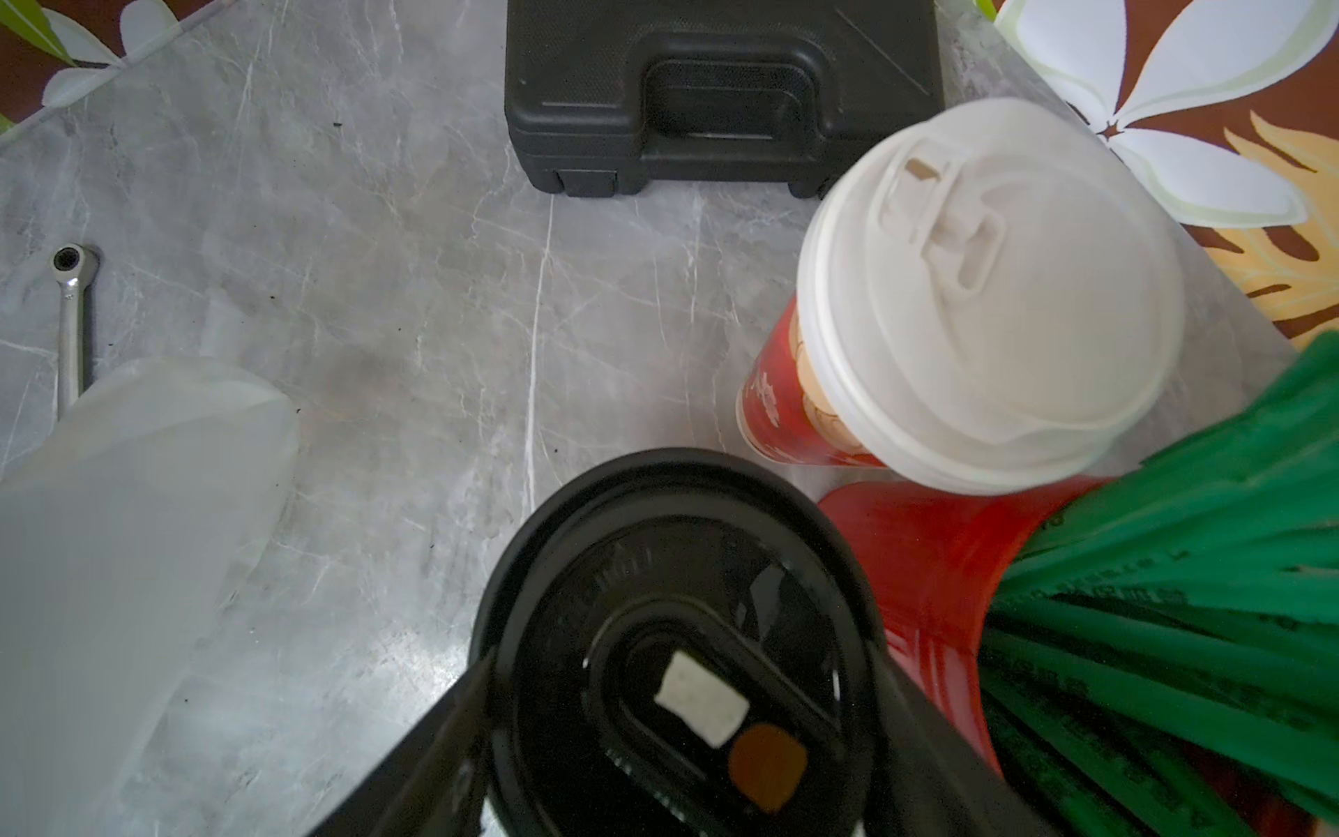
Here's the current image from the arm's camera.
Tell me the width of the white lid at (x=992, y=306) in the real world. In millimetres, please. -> About 86 millimetres.
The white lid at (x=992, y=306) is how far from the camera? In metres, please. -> About 0.106 metres.
